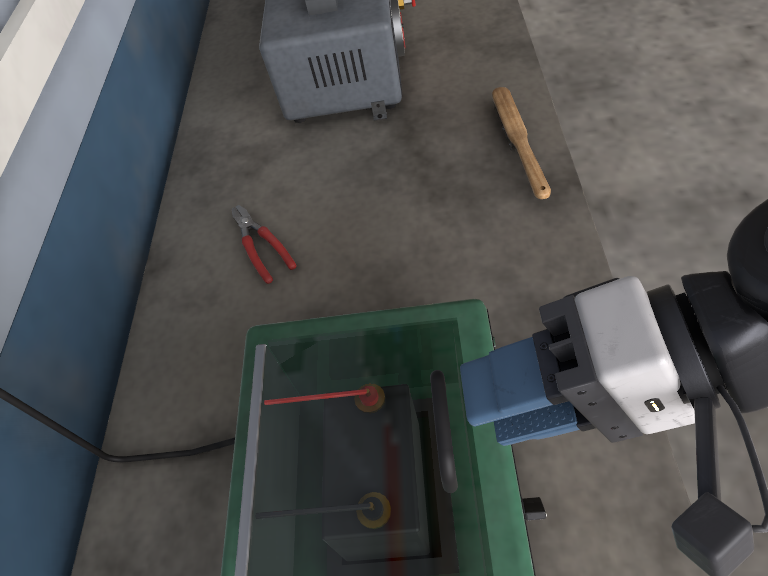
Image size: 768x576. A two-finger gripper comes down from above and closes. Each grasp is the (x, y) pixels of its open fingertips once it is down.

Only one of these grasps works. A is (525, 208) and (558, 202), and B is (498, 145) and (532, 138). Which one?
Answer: B

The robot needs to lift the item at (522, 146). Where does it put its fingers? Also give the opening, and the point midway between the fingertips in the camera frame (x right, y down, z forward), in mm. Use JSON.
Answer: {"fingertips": [[504, 153], [533, 147]], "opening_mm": 48, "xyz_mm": [219, -223, 937]}

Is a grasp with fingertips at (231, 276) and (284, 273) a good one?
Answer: No

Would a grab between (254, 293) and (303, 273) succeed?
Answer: No

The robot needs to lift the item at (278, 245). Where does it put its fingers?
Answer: [[239, 253], [277, 231]]

